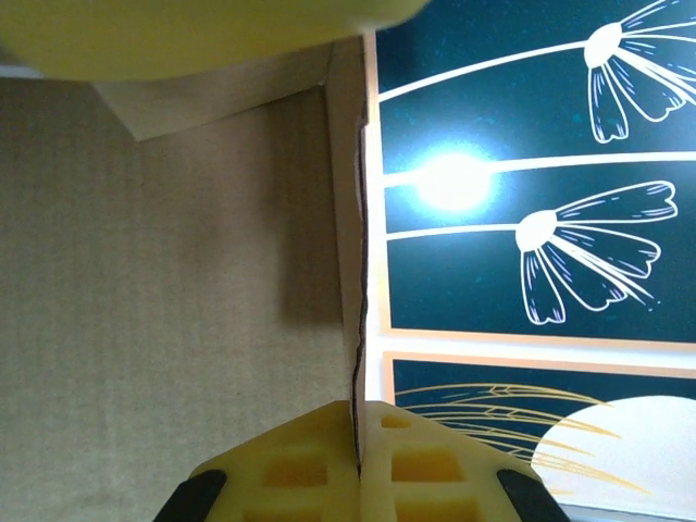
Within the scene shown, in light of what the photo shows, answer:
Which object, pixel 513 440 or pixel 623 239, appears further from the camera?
pixel 513 440

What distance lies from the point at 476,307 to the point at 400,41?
0.833ft

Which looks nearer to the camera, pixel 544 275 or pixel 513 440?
pixel 544 275

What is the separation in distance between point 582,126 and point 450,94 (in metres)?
0.106

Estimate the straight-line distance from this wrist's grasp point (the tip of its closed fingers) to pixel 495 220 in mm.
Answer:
329

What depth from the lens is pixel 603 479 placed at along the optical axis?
507 millimetres

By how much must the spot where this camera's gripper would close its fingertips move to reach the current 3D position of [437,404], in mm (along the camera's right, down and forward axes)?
(104, 128, 411)

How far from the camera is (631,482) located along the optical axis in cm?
50.0

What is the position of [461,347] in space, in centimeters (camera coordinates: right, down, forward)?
(12.2, 8.8, 45.9)

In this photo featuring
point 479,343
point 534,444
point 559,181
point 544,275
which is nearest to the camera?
point 559,181

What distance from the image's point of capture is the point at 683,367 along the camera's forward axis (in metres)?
0.415

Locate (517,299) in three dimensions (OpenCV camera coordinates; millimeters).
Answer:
(166, 33, 419)

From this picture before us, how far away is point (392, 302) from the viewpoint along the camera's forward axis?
450mm

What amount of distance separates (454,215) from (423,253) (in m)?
0.048

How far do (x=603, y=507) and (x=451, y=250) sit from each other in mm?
402

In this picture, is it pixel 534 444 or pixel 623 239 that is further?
pixel 534 444

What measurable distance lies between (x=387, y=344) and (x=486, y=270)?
0.453 feet

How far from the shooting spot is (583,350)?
0.430m

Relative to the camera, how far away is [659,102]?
31.7 cm

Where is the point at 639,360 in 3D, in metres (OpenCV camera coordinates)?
(0.290, 0.094, 0.422)

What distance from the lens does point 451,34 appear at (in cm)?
32.4

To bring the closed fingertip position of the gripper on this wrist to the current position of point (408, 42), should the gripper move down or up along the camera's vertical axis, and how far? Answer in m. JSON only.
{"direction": "up", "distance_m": 0.208}

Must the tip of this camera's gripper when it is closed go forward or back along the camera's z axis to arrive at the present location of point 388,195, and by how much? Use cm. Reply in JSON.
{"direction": "forward", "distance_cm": 30.2}

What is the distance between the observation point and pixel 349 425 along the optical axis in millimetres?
78

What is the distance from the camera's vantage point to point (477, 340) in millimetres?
451

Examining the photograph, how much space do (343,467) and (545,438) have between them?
0.518 meters

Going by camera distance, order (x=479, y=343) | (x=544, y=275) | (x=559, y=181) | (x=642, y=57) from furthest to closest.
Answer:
(x=479, y=343) → (x=544, y=275) → (x=559, y=181) → (x=642, y=57)
